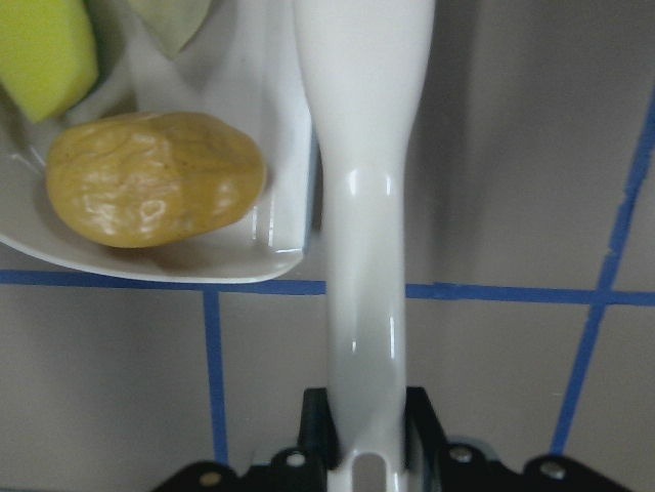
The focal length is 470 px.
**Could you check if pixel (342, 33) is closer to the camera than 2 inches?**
no

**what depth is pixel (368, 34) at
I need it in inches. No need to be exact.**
It's about 5 inches away.

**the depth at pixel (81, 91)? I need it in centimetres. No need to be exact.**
That's 21 centimetres.

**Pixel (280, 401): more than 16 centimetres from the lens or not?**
yes

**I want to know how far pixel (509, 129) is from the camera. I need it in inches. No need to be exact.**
Its depth is about 10 inches.

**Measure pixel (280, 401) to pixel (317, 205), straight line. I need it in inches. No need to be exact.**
It comes to 6 inches.

